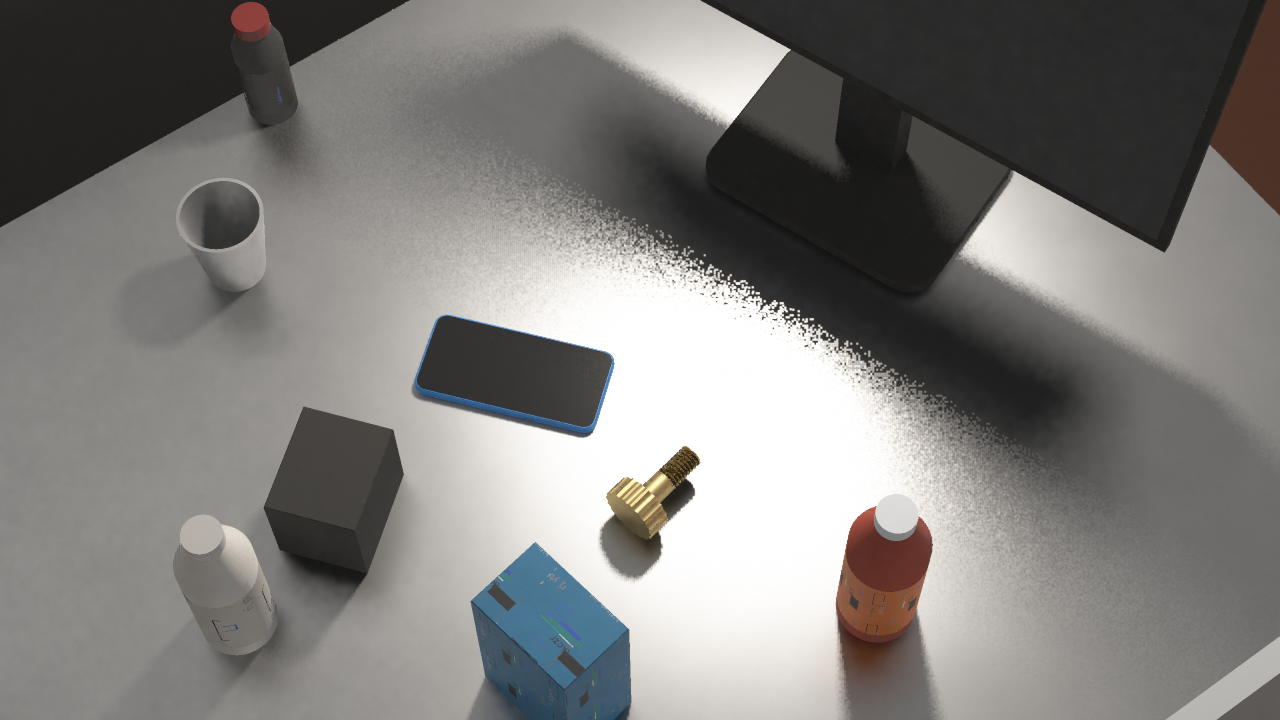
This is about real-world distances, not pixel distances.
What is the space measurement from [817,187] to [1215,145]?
1.11 meters

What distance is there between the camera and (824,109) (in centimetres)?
190.3

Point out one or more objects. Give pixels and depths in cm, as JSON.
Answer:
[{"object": "monitor", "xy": [991, 87], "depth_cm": 167.8}, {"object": "phone", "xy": [515, 373], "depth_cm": 178.9}]

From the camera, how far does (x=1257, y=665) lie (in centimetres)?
155.6

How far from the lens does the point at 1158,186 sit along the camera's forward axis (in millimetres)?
1650

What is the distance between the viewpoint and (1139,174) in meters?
1.65

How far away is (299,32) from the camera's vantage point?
2.20m

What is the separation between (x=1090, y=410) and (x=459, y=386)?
50.2 cm

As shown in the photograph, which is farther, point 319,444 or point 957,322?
point 957,322

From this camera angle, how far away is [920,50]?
5.563 ft

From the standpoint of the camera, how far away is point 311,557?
1722mm

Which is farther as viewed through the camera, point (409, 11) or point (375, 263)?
point (409, 11)

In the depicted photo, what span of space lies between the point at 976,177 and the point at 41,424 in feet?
2.58

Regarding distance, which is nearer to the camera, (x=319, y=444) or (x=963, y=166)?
(x=319, y=444)

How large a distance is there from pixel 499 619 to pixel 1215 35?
2.035 ft

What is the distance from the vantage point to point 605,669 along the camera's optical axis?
1555 mm

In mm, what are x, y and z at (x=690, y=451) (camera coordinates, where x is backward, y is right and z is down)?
(-1730, 39, 71)

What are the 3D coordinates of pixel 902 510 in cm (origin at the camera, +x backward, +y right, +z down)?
(-155.4, 18.2, 10.4)
